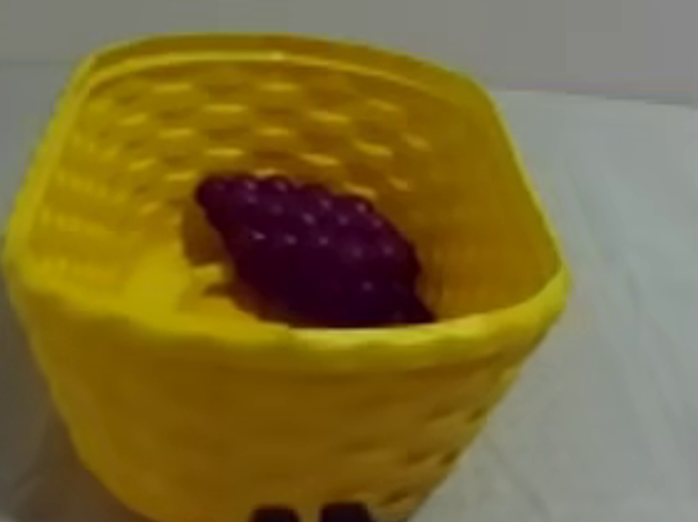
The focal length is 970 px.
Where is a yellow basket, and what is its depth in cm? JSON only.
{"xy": [239, 413], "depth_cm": 28.8}
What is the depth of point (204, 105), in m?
0.464
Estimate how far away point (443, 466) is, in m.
0.335
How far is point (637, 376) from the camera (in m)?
0.422
